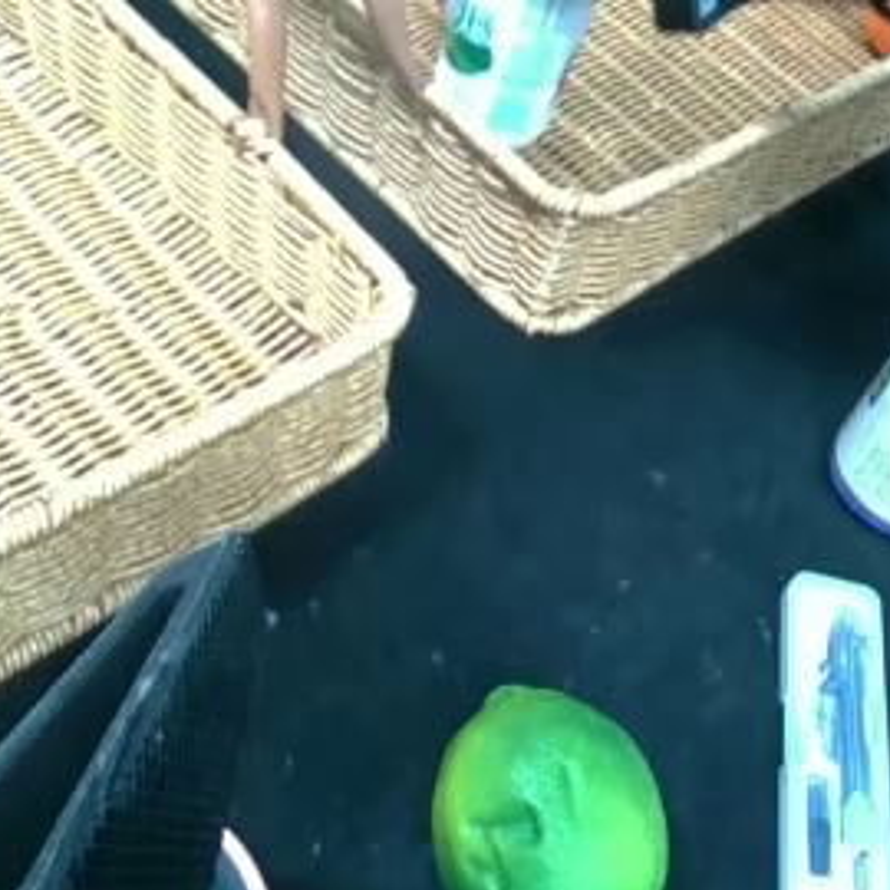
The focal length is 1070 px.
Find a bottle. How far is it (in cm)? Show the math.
Location: (499, 77)
Edges: (441, 55), (565, 76)
Size in pixels = √((565 - 441)² + (76 - 55)²) = 126 px
Physical size ≈ 4.8 cm
Distance = focal length · physical size / size in pixels = 1070 · 4.8 / 126 = 40.8 cm
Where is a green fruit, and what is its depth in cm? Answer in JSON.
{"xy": [548, 829], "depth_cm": 27.6}
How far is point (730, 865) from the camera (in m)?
0.346
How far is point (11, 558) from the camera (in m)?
0.282
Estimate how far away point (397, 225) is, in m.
0.457
